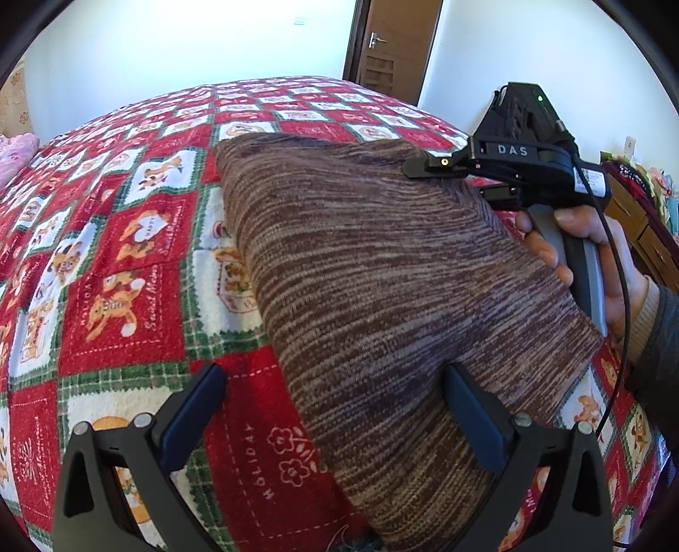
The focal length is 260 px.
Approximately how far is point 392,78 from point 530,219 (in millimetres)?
2334

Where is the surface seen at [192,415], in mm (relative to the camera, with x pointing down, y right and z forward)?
(44, -49, 75)

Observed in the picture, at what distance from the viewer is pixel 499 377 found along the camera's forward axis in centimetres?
10.5

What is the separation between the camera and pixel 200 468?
0.076m

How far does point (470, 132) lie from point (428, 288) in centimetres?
237.7

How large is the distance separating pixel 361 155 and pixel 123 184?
242 millimetres

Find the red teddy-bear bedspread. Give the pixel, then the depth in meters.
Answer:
[127,254], 0.138 meters

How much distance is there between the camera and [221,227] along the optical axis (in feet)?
0.527

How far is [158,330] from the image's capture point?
0.111 meters

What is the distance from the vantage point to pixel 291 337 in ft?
0.300

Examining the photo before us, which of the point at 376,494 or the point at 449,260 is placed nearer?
the point at 376,494

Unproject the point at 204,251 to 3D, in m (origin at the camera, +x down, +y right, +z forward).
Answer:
(-0.024, -0.079, 0.146)

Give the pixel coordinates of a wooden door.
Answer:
[390, 43]

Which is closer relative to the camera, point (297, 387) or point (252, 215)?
point (297, 387)

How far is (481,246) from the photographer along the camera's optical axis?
0.151 metres

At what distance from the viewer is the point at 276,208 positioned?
0.118m

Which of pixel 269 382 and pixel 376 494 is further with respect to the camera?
pixel 269 382

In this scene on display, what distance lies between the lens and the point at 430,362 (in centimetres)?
9.7

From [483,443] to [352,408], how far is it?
0.153 feet

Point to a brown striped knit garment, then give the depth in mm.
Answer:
(374, 272), 109 mm
